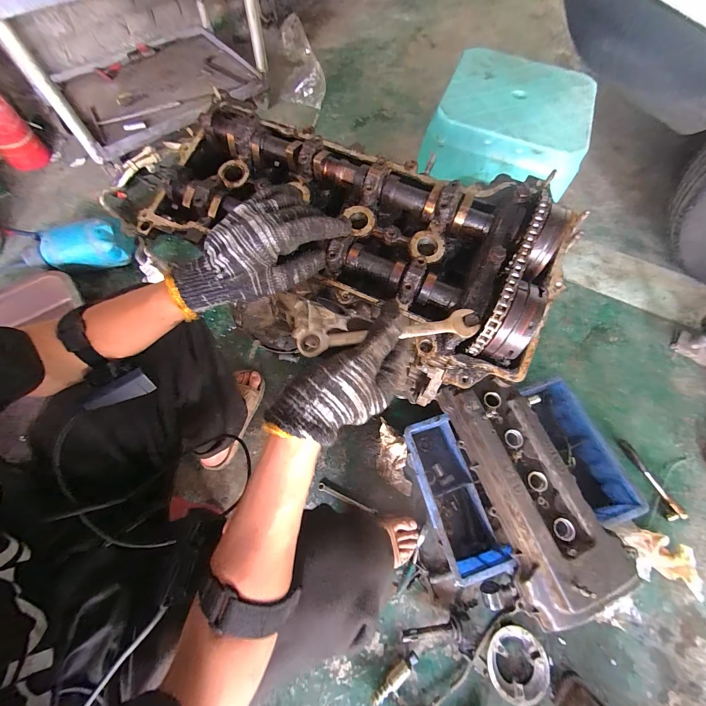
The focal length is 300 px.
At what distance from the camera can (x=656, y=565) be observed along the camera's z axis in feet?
2.150

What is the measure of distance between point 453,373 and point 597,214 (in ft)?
3.987

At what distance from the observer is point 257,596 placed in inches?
8.72

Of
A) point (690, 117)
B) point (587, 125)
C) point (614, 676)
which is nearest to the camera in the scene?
point (587, 125)

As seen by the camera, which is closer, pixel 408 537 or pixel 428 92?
pixel 408 537

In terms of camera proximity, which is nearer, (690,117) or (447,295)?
(447,295)

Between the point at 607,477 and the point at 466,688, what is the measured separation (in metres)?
0.530

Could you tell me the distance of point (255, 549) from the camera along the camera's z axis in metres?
0.228

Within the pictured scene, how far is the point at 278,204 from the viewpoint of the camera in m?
0.310

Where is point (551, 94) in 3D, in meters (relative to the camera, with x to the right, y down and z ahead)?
(0.392, -0.512, 0.589)

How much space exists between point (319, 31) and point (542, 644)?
212.8cm

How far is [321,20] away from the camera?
50.41 inches

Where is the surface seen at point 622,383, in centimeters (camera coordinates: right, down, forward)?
(75.6, 8.6, 83.8)

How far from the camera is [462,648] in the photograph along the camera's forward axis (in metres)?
0.596

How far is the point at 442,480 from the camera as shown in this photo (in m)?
0.721

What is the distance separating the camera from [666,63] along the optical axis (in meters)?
0.685

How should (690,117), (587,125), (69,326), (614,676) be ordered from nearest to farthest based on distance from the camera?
1. (69,326)
2. (587,125)
3. (614,676)
4. (690,117)

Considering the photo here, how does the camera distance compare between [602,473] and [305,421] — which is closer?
[305,421]

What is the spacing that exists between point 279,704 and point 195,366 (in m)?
0.693

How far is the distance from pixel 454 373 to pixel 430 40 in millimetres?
1700

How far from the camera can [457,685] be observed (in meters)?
0.593

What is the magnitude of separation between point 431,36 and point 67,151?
4.985 ft

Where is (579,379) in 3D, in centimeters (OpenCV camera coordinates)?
(65.6, 7.7, 86.3)
